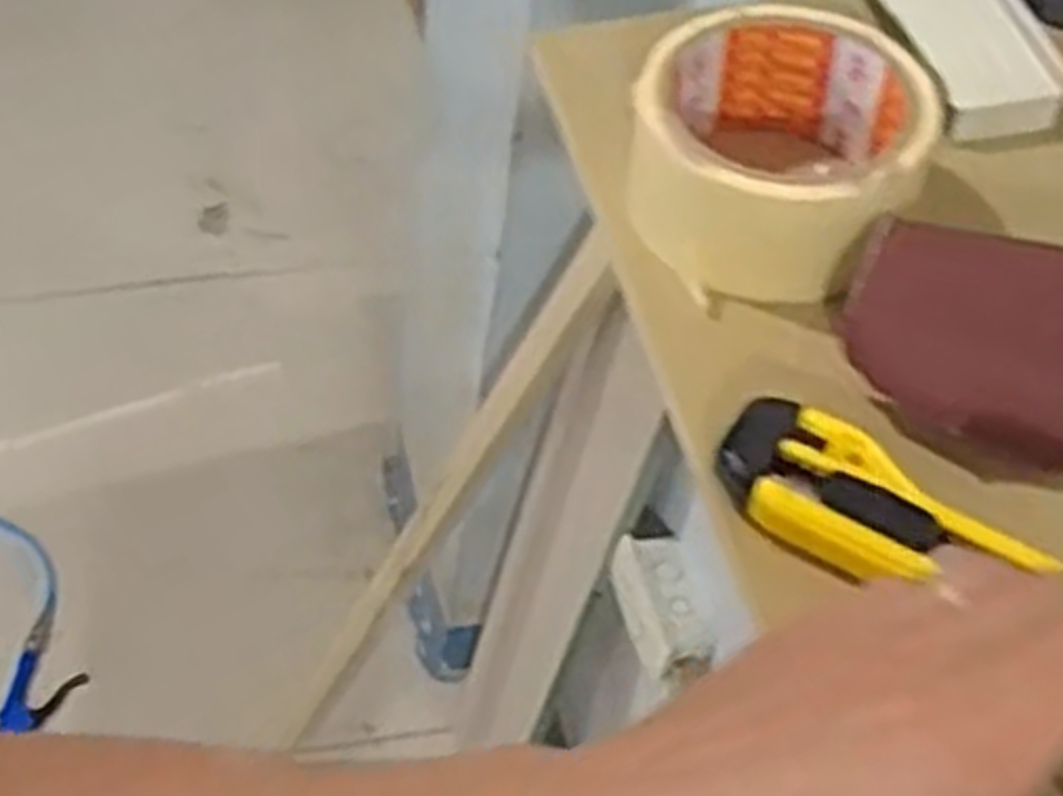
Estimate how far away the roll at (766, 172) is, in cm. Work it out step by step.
Opposite edges: (630, 140), (942, 140)
Actual span ≈ 10.3 cm
Span in the image = 942 - 630 = 312 px
Focal length ≈ 1400 px
Depth = focal length * actual span / span in the image = 1400 * 10.3 / 312 = 46.2 cm
